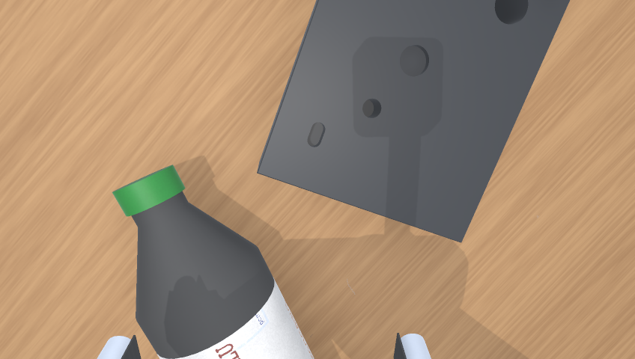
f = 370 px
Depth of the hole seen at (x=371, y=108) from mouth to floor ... 1.4 cm
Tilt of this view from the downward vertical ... 13 degrees
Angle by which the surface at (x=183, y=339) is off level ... 12 degrees
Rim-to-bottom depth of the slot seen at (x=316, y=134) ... 0.7 cm
